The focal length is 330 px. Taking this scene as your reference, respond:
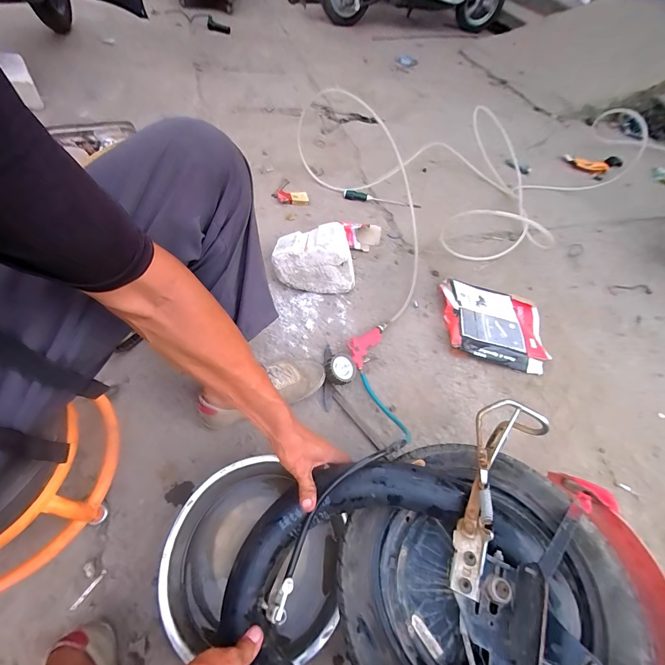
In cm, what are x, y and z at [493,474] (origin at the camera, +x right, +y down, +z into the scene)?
(24.6, 21.6, 49.8)

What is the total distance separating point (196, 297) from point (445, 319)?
73.8 cm

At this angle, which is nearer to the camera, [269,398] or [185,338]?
[185,338]

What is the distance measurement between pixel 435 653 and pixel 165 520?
0.461 m

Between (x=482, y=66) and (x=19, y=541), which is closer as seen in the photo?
(x=19, y=541)

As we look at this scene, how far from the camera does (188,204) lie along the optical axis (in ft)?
1.242

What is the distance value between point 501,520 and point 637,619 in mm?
168

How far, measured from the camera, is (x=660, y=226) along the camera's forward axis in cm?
128.6

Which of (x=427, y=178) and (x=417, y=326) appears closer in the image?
(x=417, y=326)

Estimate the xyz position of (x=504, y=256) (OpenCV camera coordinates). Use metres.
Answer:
(0.568, -0.252, 1.082)

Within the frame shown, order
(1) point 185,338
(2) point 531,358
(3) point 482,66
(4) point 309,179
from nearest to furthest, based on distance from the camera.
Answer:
(1) point 185,338 → (2) point 531,358 → (4) point 309,179 → (3) point 482,66

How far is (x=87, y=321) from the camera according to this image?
0.369m

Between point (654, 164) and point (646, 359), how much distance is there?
1246 mm

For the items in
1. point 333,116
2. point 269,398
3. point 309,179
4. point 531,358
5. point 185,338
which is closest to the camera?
point 185,338

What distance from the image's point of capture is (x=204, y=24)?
2.006 meters

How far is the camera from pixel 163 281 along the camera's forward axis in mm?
325

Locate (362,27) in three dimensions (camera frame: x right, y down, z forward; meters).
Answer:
(0.200, -2.016, 2.155)

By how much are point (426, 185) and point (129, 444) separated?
4.423 feet

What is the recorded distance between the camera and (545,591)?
1.053ft

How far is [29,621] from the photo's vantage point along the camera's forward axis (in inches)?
19.44

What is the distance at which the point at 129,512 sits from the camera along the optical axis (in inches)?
22.74

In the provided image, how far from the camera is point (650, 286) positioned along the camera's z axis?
108.4 cm

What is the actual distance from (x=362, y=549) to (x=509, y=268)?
959mm
